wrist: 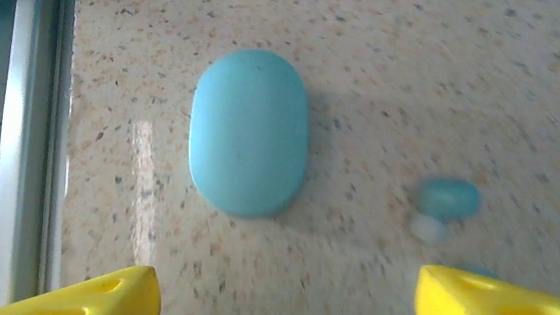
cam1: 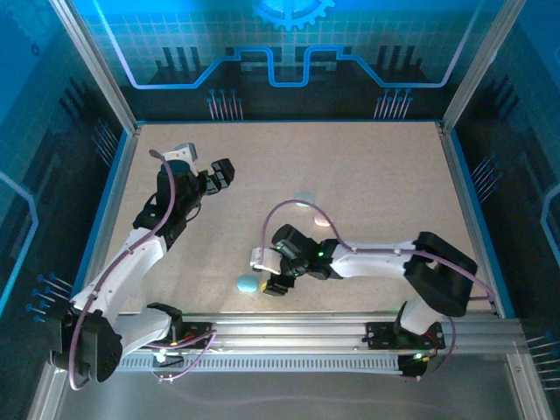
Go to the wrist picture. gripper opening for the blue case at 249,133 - 40 millimeters
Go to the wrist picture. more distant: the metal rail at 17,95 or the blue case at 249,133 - The metal rail
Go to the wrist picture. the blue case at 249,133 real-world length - 58 millimeters
